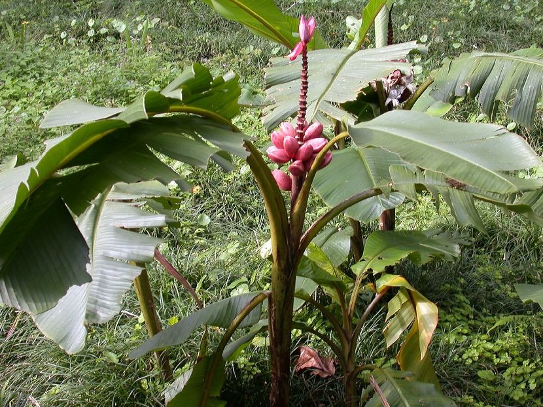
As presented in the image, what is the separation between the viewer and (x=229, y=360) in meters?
2.24

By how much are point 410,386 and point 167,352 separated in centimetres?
103

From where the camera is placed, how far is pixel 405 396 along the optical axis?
205 centimetres

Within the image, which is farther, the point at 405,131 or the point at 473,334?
the point at 473,334

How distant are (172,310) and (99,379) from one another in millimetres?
571

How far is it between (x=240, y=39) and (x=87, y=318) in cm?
513

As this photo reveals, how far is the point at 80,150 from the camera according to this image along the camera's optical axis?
58.8 inches

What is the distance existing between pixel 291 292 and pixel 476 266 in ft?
5.87

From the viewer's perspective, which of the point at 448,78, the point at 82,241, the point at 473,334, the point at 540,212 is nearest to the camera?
the point at 82,241

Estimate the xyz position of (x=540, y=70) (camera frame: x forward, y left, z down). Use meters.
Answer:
(2.34, -1.07, -0.53)

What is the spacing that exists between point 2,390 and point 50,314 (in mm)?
1261

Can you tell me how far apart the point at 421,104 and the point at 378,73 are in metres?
0.96

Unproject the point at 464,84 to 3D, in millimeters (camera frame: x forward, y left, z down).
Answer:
(2410, -791, -487)

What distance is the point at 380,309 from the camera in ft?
9.69

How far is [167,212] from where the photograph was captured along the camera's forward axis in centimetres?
193

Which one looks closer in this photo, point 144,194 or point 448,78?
point 144,194

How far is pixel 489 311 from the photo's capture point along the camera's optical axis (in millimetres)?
3126

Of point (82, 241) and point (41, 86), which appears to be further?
point (41, 86)

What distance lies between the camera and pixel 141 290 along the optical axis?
223cm

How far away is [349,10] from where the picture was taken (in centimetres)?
650

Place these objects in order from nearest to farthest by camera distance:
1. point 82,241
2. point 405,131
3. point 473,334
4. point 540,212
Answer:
point 82,241
point 405,131
point 540,212
point 473,334

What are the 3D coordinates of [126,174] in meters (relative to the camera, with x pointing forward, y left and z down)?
(1.51, 0.36, -0.07)

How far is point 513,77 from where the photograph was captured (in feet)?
7.71
